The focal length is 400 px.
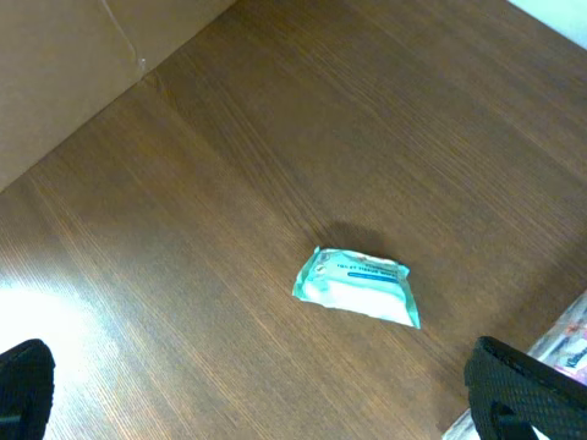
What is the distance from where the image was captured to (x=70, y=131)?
51.0 centimetres

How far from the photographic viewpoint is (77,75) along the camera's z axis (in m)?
0.459

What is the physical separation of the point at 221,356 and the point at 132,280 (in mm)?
137

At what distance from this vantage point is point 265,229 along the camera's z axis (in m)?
0.463

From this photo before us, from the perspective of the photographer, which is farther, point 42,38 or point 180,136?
point 180,136

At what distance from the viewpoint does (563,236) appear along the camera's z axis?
44.3 cm

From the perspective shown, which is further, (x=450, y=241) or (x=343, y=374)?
(x=450, y=241)

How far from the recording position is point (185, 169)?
1.613 feet

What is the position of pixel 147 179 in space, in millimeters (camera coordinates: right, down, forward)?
(-184, -51, 490)

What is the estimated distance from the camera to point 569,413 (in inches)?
2.56

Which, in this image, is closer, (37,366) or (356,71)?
(37,366)

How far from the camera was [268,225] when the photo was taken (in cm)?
46.4

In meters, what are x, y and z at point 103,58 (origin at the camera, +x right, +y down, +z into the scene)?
(-0.231, -0.197, 0.470)

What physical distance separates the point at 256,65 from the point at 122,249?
295 millimetres

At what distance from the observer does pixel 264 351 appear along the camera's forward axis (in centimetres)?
42.4

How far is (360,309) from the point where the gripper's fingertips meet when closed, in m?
0.309

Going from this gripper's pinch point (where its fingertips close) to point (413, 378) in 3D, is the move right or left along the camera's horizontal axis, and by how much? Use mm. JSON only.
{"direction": "right", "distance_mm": 128}

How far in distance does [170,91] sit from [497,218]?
0.435 metres

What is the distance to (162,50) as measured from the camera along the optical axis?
528 mm

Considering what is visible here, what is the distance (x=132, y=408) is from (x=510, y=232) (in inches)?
17.83

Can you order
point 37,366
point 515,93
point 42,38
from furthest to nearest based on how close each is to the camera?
point 515,93 > point 42,38 > point 37,366

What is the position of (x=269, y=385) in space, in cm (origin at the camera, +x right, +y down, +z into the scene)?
(-2.5, 17.3, 41.3)

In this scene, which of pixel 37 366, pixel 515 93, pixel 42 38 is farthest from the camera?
pixel 515 93

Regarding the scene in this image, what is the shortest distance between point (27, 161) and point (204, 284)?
28.8cm

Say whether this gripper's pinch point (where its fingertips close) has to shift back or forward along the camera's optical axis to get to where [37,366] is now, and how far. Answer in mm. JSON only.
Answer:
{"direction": "back", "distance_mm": 21}

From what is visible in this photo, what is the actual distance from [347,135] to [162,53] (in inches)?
10.87

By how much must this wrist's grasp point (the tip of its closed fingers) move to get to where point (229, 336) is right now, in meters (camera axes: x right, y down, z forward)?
(-0.065, 0.093, 0.335)
